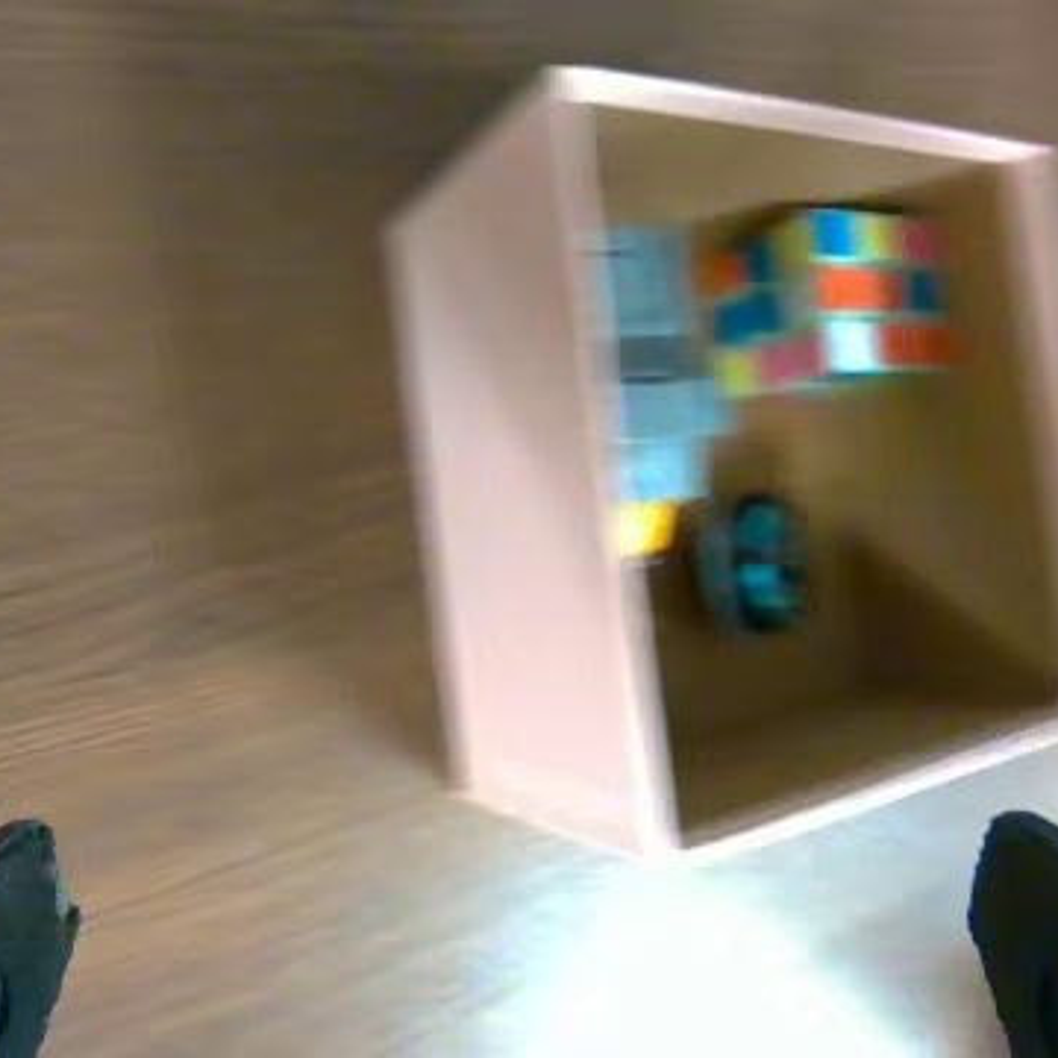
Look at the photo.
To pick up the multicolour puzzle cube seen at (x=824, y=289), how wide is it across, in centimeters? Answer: 5.8 centimeters
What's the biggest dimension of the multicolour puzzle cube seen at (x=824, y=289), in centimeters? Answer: 8.2 centimeters
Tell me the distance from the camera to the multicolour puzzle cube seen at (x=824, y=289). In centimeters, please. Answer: 32.0 centimeters
